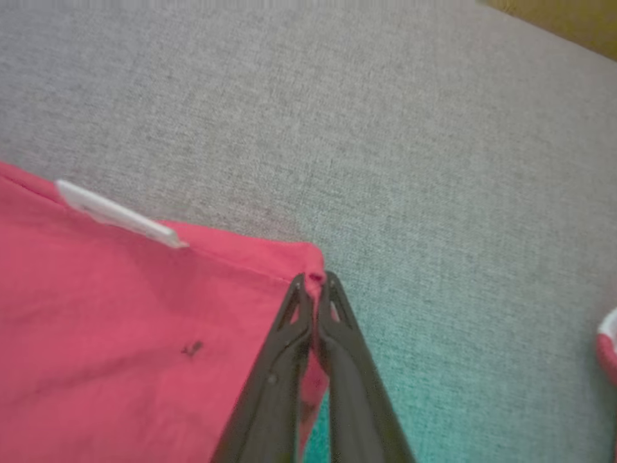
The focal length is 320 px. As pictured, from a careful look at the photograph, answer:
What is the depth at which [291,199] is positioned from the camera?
0.121 m

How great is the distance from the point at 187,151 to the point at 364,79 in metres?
0.085

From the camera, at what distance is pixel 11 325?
9.2 cm

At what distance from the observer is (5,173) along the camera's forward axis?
106 mm

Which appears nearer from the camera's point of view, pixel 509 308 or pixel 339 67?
pixel 509 308

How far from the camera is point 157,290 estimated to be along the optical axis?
0.334ft

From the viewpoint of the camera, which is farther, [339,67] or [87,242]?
[339,67]

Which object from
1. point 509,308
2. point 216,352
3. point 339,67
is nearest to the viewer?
point 216,352

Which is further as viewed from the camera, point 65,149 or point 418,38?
point 418,38

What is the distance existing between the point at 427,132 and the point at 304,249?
81 millimetres

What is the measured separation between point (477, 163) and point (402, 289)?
2.79 inches

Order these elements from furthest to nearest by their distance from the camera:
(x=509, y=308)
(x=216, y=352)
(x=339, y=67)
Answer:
(x=339, y=67)
(x=509, y=308)
(x=216, y=352)

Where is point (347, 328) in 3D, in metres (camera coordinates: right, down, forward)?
(0.010, 0.024, 0.078)

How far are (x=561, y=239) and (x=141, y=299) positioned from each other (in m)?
0.171

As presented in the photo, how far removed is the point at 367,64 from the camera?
153 millimetres

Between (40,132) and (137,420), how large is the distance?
105 millimetres

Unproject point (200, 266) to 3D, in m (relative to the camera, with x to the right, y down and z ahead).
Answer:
(-0.036, 0.012, 0.105)

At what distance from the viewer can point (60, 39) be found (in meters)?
0.130

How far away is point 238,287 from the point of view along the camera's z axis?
0.343ft

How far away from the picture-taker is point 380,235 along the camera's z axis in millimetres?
122

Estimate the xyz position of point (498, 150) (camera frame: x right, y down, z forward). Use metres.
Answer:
(0.088, -0.038, 0.148)

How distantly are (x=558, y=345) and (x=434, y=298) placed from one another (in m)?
0.057

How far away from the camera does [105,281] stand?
0.329 ft
